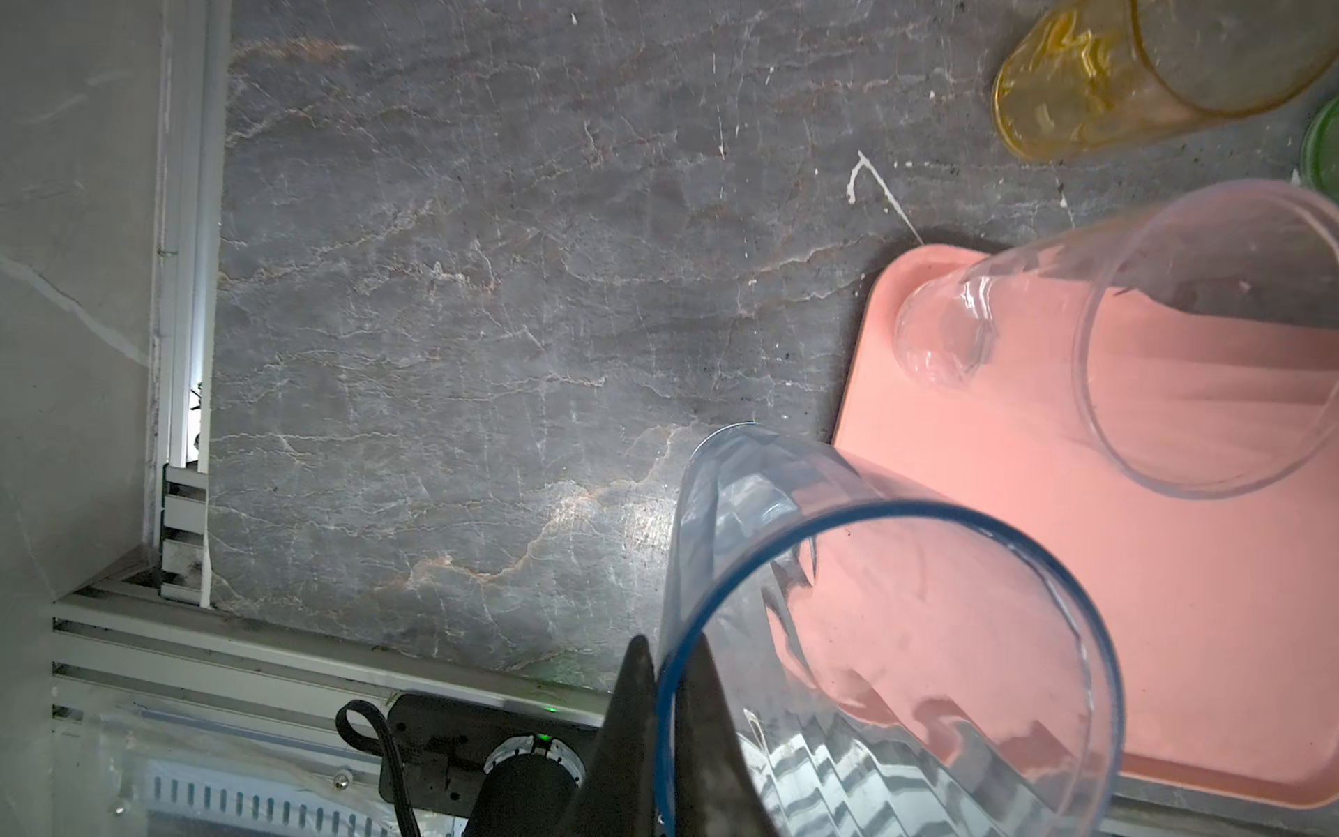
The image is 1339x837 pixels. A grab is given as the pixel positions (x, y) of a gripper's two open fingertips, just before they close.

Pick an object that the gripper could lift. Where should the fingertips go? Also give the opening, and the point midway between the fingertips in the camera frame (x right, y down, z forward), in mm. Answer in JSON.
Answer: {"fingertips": [[361, 674], [416, 739]], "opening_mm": 54, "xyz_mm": [-180, 187, 301]}

